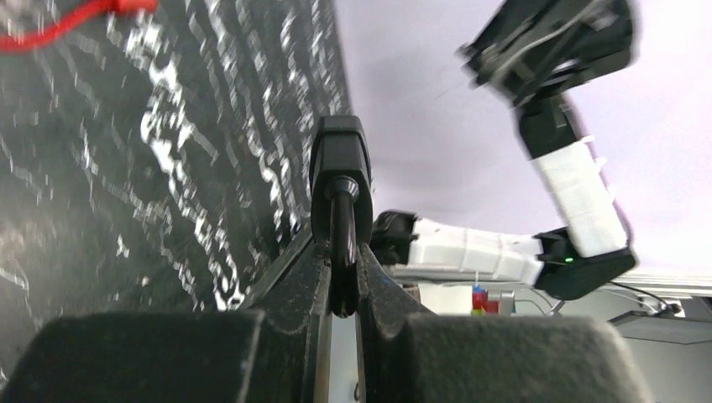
Q1. How far from the camera would you say the surface at <263, 232> is? No need to be exact. Answer in a sentence.
A1. The depth is 0.45 m.

Q2. How far from the camera would you say the surface at <250, 65> is? No need to be exact. Answer in a sentence.
A2. The depth is 0.43 m.

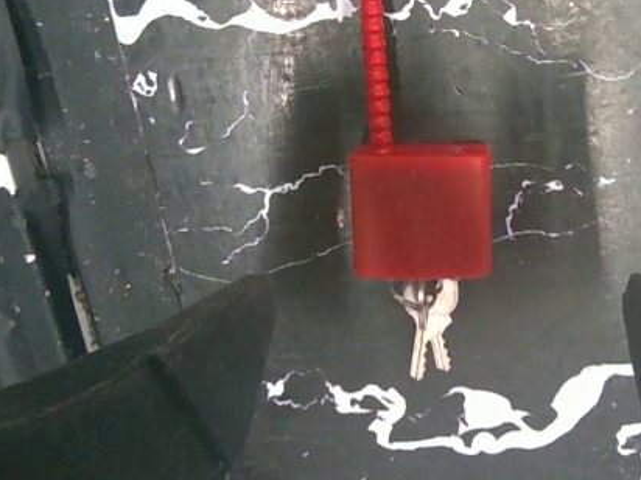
Q3. How far from the camera would you say the surface at <73, 286> is? No need to be exact. Answer in a sentence.
A3. The depth is 0.20 m.

Q4. How far from the camera would you say the surface at <150, 361> is? No need to be exact. Answer in a sentence.
A4. The depth is 0.10 m.

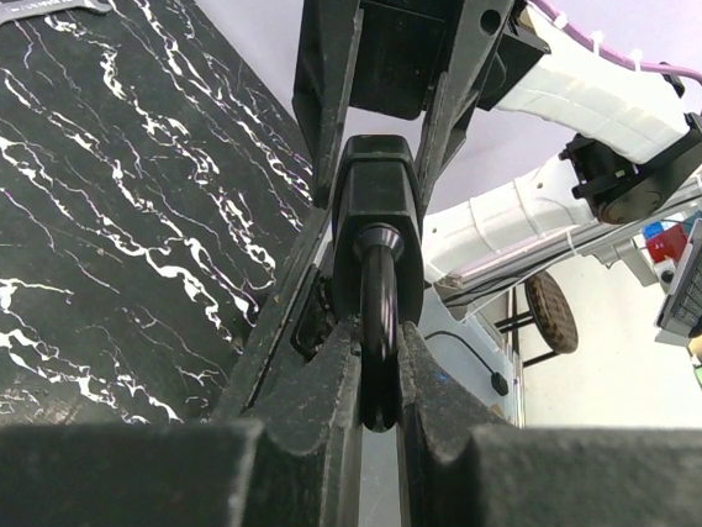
Q5. How far from the camera would you say the surface at <507, 359> is? No need to be exact. Answer in a sentence.
A5. The depth is 1.09 m.

Q6. How far from the camera would you say the surface at <480, 246> is? No need to be exact. Answer in a sentence.
A6. The depth is 0.57 m.

